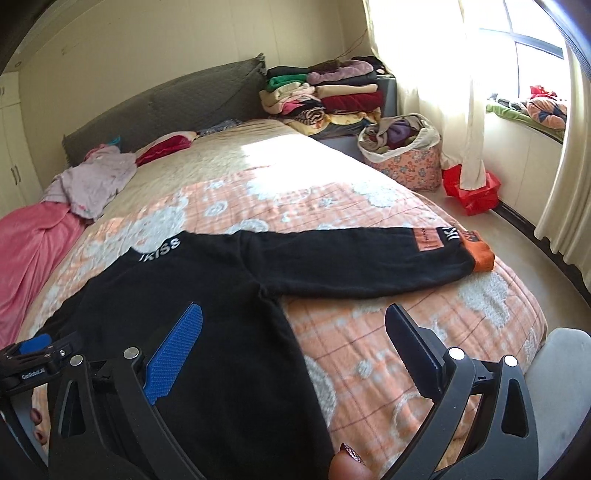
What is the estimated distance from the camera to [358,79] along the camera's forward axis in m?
1.392

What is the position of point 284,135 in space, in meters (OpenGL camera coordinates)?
(-0.042, 0.510, -1.000)

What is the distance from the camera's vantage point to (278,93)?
4.691 feet

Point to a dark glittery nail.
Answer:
[351, 452]

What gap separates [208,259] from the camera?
0.343 m

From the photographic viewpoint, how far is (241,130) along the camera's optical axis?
1357 millimetres

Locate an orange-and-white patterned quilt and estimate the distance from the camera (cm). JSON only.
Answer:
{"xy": [363, 337], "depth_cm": 21.5}

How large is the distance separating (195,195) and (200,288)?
1.270ft

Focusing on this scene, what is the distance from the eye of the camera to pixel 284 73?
140.6 cm

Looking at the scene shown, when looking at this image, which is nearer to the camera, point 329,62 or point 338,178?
point 338,178

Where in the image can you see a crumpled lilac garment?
[92, 181]

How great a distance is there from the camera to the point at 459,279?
240 mm

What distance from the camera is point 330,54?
1.837m

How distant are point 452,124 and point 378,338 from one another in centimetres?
150.2

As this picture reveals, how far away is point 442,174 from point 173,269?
5.328ft

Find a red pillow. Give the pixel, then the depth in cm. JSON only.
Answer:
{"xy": [166, 146], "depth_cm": 131.1}

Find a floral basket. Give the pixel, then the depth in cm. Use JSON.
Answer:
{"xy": [406, 155], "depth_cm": 119.1}

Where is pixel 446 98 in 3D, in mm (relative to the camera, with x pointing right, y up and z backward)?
(978, 927, -990)

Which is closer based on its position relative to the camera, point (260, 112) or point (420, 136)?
point (420, 136)

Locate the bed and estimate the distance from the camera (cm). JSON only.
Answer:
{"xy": [369, 207], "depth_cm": 40.5}

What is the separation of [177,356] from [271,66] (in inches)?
97.97

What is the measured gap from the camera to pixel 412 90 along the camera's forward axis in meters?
1.264

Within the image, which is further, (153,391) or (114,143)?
(114,143)
